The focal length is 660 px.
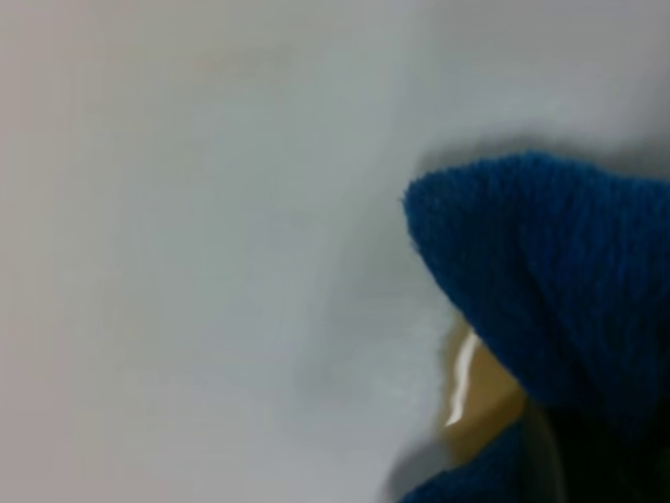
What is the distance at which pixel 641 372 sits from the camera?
0.387 feet

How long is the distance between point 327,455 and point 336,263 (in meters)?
0.049

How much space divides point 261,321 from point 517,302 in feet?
0.195

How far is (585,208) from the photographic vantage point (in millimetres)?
122

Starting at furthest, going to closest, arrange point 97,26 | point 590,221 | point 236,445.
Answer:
point 236,445
point 97,26
point 590,221

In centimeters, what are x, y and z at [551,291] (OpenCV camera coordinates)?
(4.0, 0.7, 12.2)

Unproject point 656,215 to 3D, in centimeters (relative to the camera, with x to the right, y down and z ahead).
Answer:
(5.7, -0.6, 12.0)

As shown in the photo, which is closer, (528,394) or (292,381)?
(528,394)

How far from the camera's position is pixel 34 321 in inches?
6.54

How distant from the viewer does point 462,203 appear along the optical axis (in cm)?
12.7

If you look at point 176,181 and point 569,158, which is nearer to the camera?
point 569,158

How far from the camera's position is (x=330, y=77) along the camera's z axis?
0.134 metres

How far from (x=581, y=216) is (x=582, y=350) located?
0.080 feet

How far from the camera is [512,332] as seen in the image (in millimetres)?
126

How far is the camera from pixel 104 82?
14.6 cm

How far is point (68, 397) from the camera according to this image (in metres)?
0.171

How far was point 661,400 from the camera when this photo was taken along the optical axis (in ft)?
0.377

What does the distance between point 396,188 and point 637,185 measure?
45mm

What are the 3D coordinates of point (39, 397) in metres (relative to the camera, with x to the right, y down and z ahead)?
(-0.077, 0.038, 0.173)

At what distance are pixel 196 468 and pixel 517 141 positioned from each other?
0.113 m

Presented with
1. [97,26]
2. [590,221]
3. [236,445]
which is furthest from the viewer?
[236,445]

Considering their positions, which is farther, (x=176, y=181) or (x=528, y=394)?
(x=176, y=181)

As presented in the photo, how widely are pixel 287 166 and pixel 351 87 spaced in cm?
2.2
